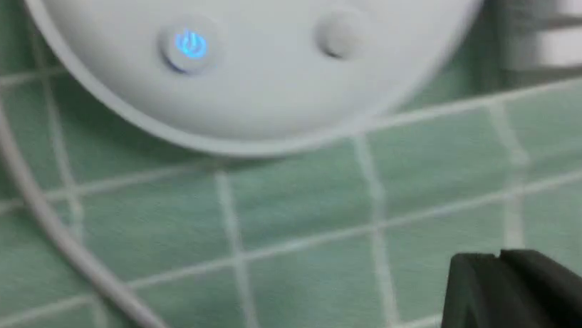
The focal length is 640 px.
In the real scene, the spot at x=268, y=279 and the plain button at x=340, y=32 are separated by 9 centimetres, point to point.
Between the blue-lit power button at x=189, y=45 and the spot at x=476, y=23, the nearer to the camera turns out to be the blue-lit power button at x=189, y=45.
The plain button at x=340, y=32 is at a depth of 18 centimetres.
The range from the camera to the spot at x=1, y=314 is 21 centimetres.
